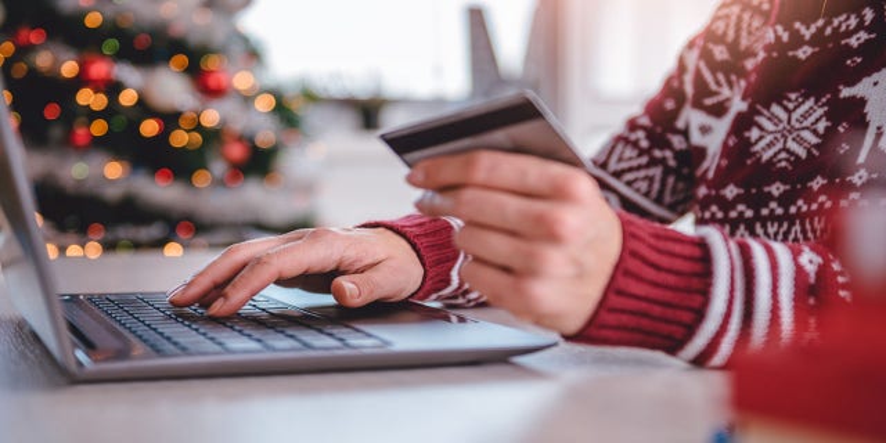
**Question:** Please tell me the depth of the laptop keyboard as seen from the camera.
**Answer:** 71.2cm

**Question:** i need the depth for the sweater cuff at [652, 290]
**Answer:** 69.0cm

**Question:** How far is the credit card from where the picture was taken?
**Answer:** 62.0cm

